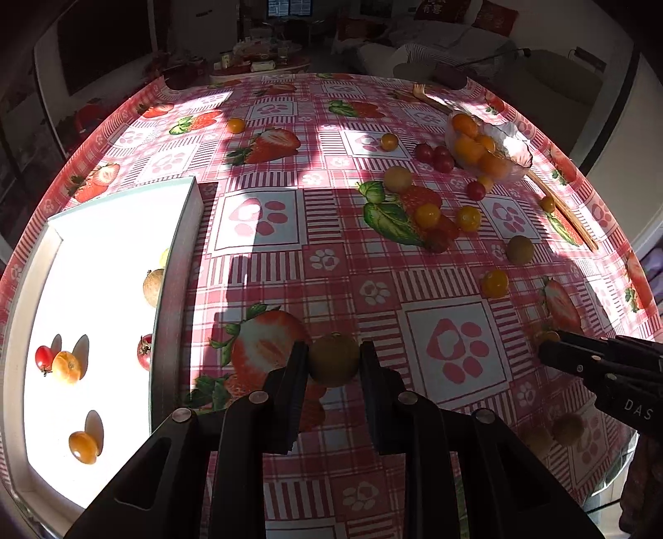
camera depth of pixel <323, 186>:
21.7 centimeters
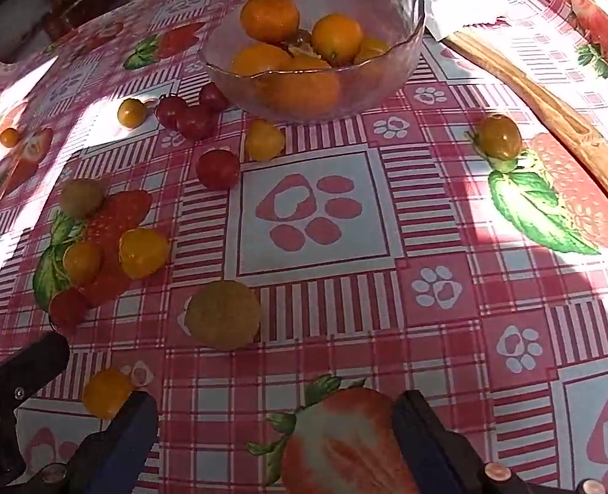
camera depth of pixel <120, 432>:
7.8 centimeters
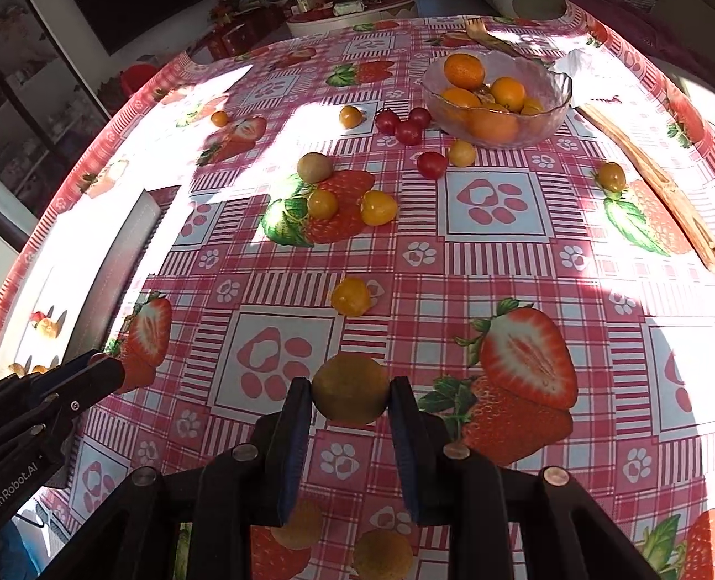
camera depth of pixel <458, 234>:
20.4 centimeters
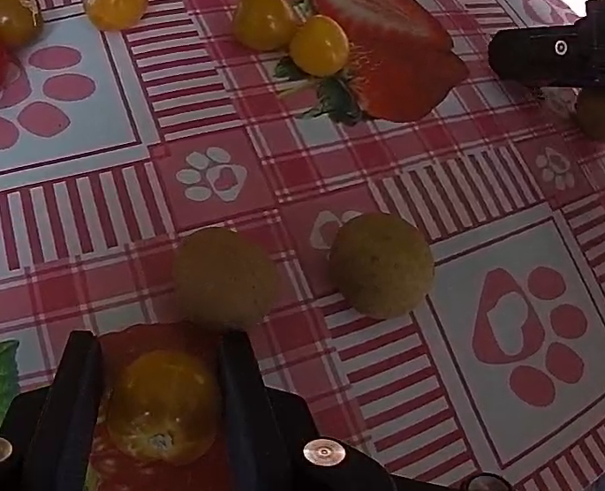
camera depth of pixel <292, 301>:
14.1 centimeters
